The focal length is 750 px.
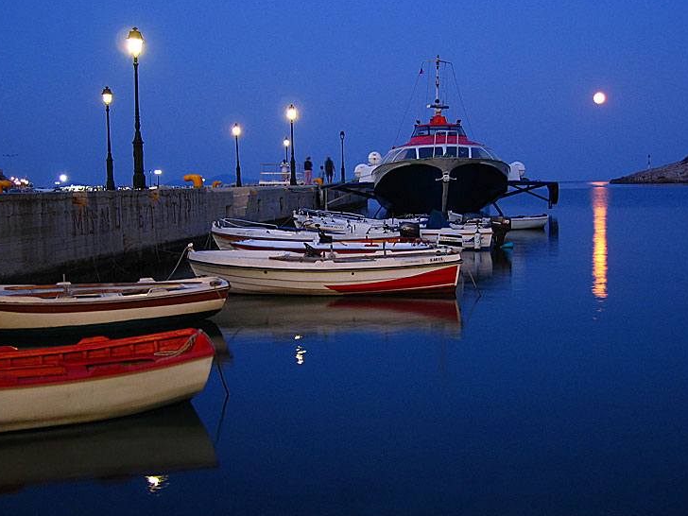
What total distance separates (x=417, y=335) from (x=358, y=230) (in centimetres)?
1246

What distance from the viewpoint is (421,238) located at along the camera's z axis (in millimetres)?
22760

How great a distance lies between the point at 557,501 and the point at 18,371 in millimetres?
5434

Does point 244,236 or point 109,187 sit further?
point 109,187

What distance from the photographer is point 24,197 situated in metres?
14.5

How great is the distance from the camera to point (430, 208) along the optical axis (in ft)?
119

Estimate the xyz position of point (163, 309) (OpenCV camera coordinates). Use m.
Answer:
(-2.87, 0.82, 11.90)

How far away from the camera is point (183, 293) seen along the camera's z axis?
12042 millimetres

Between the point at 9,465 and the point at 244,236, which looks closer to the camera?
the point at 9,465

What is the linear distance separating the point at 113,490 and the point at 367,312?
8.76 metres

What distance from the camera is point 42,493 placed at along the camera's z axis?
263 inches

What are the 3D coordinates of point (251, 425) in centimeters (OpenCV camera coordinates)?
(-103, 188, 840)

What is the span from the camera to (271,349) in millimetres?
12021

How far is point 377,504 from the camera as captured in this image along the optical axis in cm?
638

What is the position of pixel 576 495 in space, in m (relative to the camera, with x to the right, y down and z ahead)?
(2.03, 2.07, 6.49)

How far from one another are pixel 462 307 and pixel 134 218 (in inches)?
362

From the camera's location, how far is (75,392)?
762 centimetres

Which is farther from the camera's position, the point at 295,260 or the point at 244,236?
the point at 244,236

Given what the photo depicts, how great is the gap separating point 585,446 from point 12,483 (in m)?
5.56

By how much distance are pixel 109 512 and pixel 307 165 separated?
189 ft

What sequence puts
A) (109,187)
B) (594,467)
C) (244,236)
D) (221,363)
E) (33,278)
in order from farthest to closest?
(109,187) > (244,236) > (33,278) > (221,363) > (594,467)

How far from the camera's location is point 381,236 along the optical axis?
22009 millimetres

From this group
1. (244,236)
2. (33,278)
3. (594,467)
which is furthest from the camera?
(244,236)
